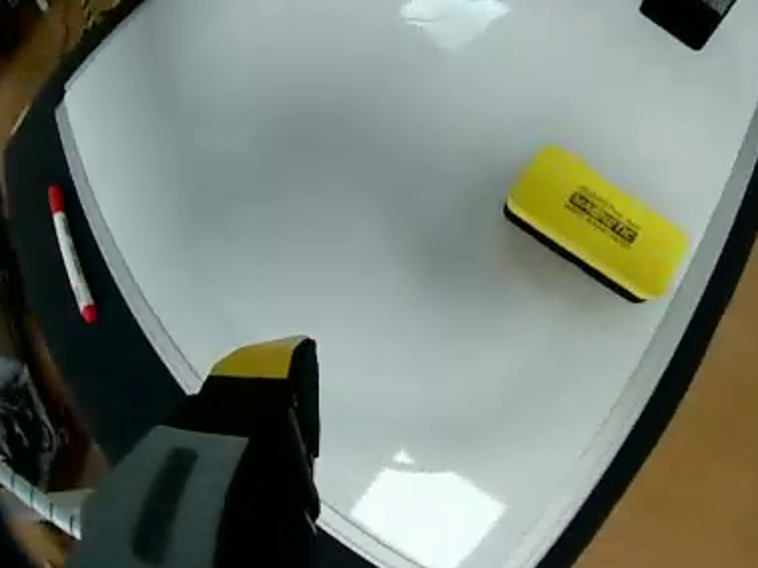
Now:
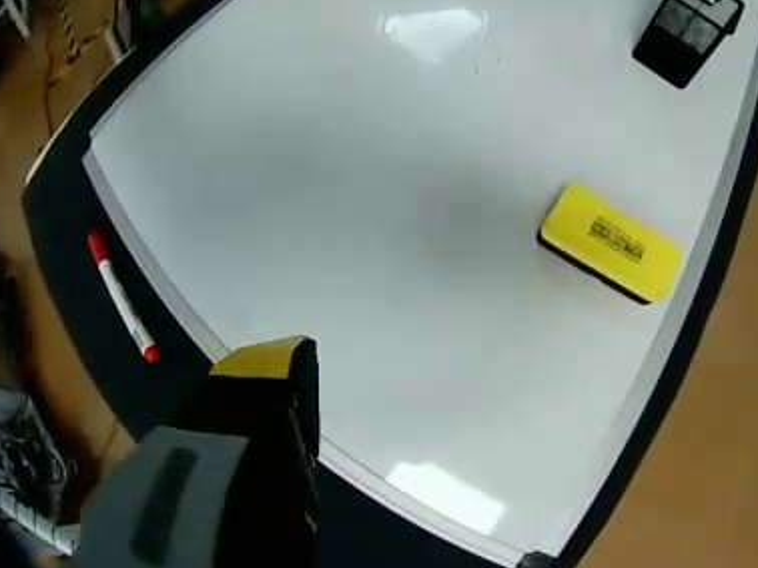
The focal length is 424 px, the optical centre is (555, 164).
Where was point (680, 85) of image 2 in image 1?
[696, 46]
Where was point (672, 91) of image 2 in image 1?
[686, 53]
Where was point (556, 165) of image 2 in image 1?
[538, 126]
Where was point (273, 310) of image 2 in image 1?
[202, 274]
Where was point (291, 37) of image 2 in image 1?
out of view
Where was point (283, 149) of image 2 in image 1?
[236, 99]
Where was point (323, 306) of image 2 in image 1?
[252, 273]
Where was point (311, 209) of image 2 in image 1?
[254, 164]
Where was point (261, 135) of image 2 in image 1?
[218, 85]
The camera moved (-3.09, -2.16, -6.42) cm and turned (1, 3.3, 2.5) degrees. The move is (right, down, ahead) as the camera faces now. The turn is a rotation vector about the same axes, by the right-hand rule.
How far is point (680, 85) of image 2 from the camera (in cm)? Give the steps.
In image 1: (696, 46)
Lens distortion: too large to triangulate
Estimated depth ≈ 44.6 cm
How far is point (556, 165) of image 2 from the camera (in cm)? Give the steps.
In image 1: (538, 126)
Lens distortion: small
Corrected for the turn = (538, 126) rotated by (-1, -3.3, -2.5) degrees = (512, 135)
Parallax in x = 512 − 556 = -44 px
Pixels from centre = 512 − 555 = -43 px
Depth = (focal length × move right − pixels from centre × move ahead) / parallax = (424 × (-3.09) − (-43) × (-6.42)) / (-44) = (-1310.16 − 276.06) / (-44) = -1586.22 / (-44) = 36.1 cm
